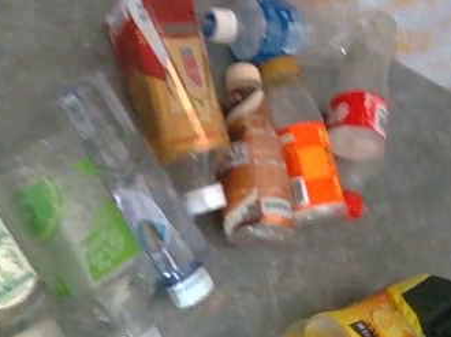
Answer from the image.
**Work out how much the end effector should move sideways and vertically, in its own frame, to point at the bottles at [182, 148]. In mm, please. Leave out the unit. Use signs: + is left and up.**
[+20, -120]

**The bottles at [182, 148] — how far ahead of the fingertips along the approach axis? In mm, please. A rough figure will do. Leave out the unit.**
281

